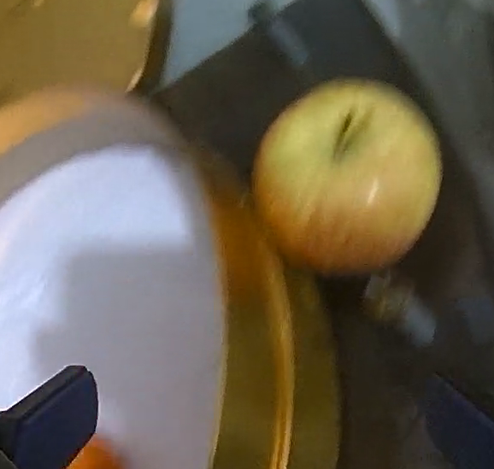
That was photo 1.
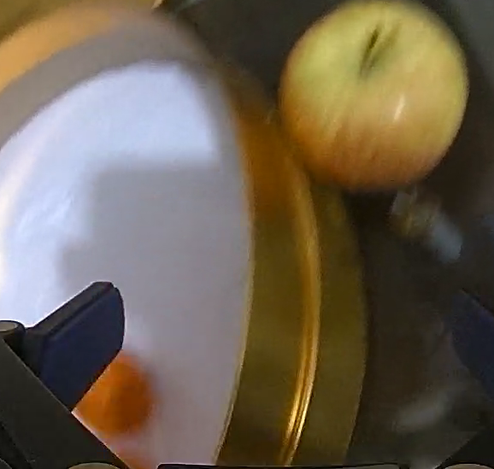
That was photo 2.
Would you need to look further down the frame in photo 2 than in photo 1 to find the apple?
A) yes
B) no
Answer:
B
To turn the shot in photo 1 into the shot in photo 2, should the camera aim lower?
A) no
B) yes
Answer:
B
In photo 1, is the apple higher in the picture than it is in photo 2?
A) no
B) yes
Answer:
A
